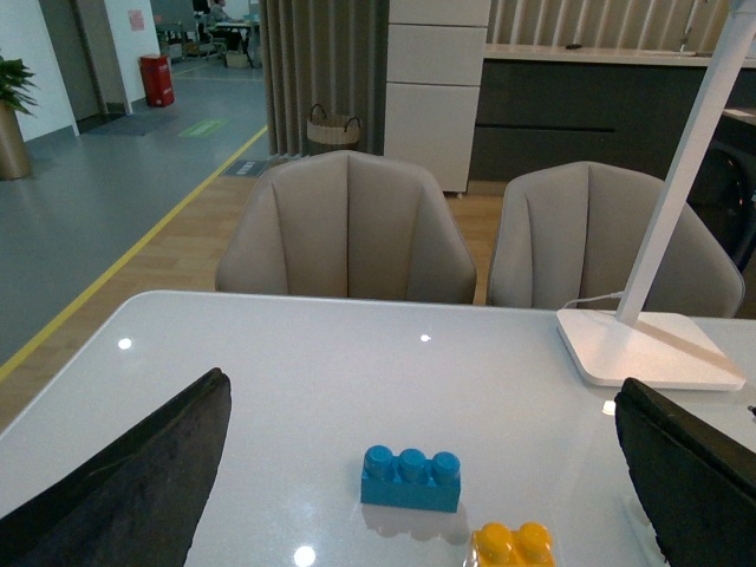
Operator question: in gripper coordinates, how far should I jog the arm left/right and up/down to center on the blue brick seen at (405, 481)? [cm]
1.8cm to the right, 31.0cm down
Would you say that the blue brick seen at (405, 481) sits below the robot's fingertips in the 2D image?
yes
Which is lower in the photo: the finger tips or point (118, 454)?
point (118, 454)
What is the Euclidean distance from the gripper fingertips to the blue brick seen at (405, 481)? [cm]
about 37.8cm
